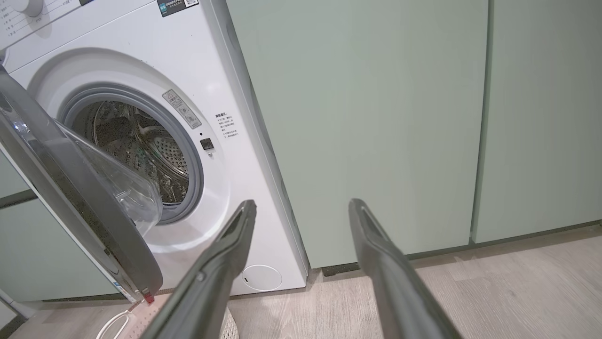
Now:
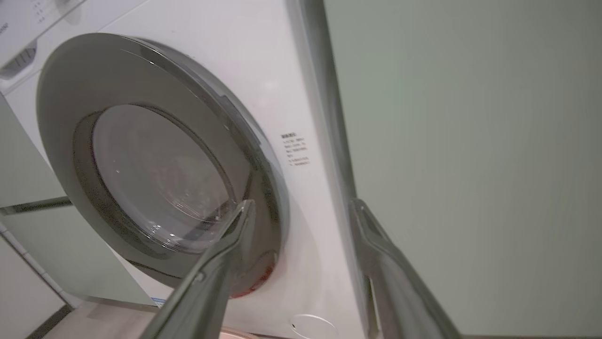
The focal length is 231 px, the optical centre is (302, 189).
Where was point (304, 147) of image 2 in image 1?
[233, 122]
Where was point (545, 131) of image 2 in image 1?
[376, 102]
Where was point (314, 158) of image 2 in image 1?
[241, 131]
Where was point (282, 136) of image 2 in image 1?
[216, 116]
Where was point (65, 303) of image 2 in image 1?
[17, 314]
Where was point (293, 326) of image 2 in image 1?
[246, 279]
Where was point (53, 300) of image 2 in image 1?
[5, 312]
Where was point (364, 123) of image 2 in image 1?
[270, 104]
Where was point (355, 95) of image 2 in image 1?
[262, 85]
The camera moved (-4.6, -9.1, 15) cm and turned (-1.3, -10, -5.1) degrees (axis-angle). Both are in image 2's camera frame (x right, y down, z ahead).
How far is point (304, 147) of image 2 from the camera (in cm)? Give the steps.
Match in image 1: (233, 122)
Lens distortion: small
With the camera's turn undone = (233, 122) rotated by (1.3, 10, 5.1) degrees = (281, 115)
Parallax in y = 115 − 147 = -32 px
Pixels from centre = 115 − 189 = -74 px
Depth = (focal length × move down − pixels from centre × move ahead) ÷ parallax = (231 × (-9.1) − (-74) × 15) ÷ (-32) = (-2102.1 − (-1110)) ÷ (-32) = -992.1 ÷ (-32) = 31.0 cm
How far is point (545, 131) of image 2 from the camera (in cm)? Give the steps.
Match in image 1: (376, 102)
Lens distortion: too large to triangulate
Estimated depth ≈ 24.4 cm
